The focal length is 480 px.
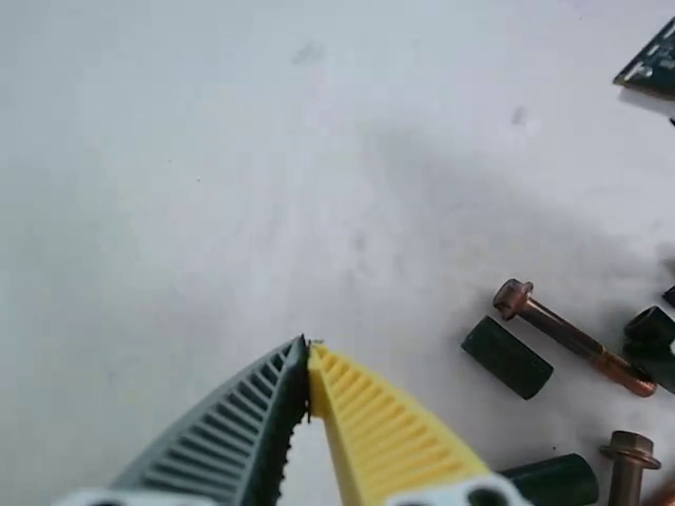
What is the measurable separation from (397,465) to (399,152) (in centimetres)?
20.1

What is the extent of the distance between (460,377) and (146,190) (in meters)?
0.189

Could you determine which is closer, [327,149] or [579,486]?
[579,486]

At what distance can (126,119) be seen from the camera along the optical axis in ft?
0.935

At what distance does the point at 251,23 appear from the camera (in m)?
0.320

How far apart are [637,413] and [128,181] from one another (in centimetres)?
27.1

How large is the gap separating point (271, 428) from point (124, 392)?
143 millimetres

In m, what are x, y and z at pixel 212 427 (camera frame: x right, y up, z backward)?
(-0.025, -0.033, -0.094)

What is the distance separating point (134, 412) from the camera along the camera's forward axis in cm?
20.7

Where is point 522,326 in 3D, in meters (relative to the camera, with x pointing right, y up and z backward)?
(0.084, -0.032, -0.218)

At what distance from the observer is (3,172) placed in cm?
27.1

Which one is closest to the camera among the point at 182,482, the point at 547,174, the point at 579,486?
the point at 182,482

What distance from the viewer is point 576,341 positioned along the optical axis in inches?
8.19

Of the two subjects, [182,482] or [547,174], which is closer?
[182,482]

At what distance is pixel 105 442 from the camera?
0.204 m

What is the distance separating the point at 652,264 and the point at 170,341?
0.758 ft

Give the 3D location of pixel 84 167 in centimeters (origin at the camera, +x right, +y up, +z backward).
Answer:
(-14.3, 5.1, -27.0)

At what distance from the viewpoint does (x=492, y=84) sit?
28.6 centimetres

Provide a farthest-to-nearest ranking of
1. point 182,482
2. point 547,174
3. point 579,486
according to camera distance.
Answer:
point 547,174 > point 579,486 > point 182,482

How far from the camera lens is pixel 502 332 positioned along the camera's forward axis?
0.201 m

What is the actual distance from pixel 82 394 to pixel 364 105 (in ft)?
0.687

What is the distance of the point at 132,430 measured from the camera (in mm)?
205

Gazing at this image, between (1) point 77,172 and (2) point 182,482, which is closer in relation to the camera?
(2) point 182,482
